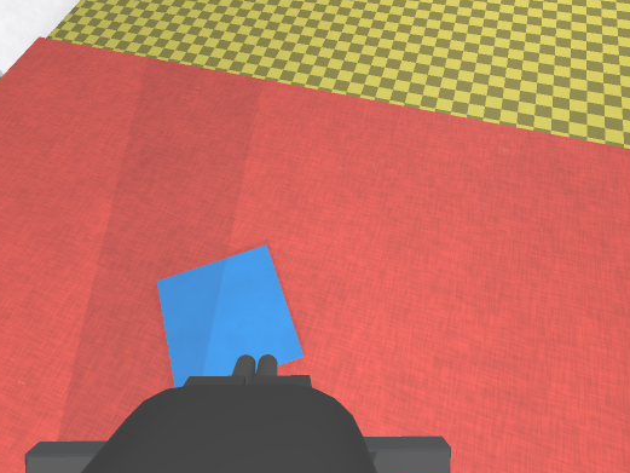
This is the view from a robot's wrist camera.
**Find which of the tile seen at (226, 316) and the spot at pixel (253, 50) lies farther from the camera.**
the spot at pixel (253, 50)

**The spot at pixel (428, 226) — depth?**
31 centimetres

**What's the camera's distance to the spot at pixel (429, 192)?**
33 centimetres

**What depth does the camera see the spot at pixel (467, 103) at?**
122 centimetres

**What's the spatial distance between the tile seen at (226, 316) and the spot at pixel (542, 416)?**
25 centimetres

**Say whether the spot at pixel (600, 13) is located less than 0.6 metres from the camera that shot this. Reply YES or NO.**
NO

